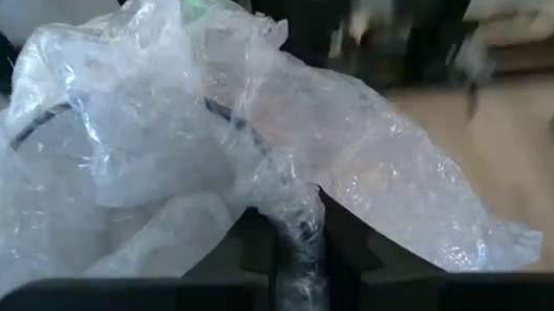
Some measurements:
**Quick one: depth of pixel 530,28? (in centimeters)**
Somewhere near 57.6cm.

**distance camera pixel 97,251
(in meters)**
It's roughly 0.125m from the lens.

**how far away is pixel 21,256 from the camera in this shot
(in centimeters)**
It's about 12.3cm away.

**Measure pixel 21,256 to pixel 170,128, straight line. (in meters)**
roughly 0.078m

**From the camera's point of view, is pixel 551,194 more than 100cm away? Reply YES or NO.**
NO

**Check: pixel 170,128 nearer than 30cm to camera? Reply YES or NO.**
YES

